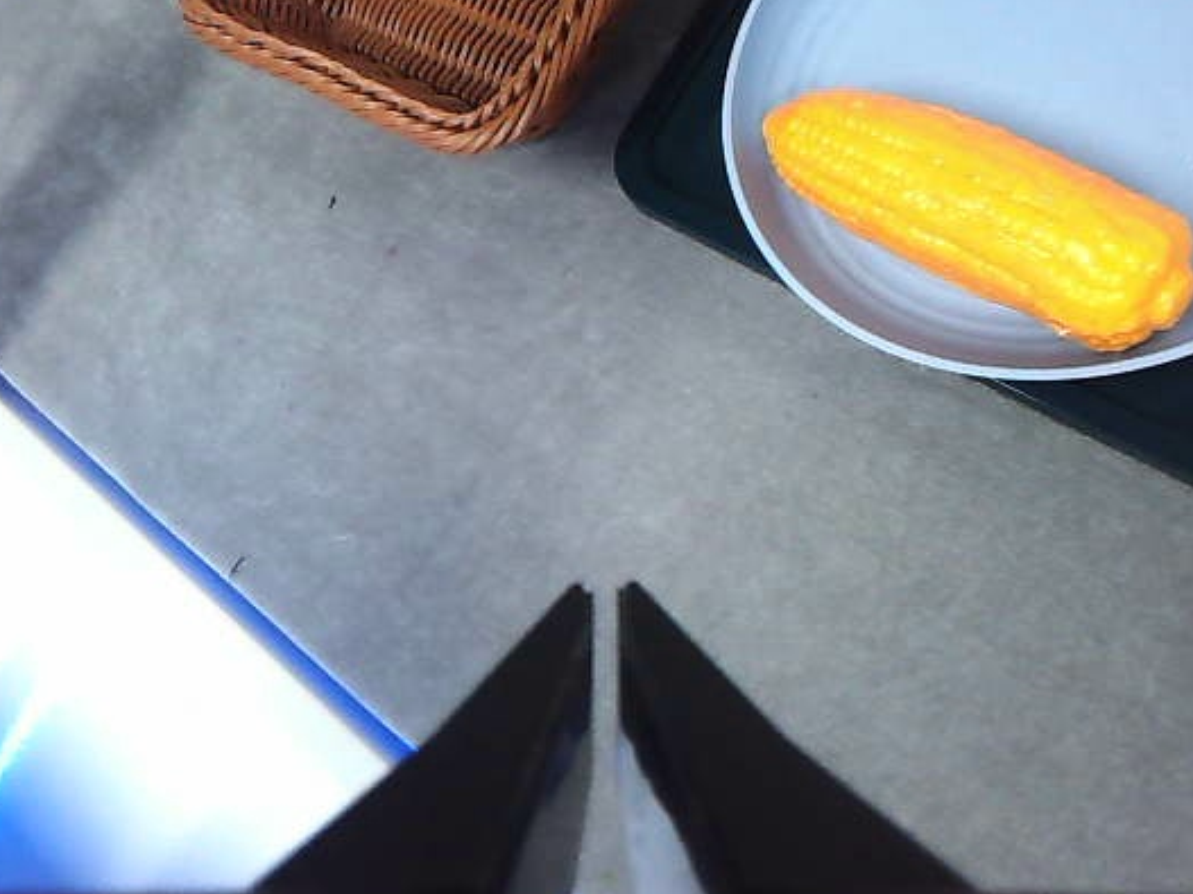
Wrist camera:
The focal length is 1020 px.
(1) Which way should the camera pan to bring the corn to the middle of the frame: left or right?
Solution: right
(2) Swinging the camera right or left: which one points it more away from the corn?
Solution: left
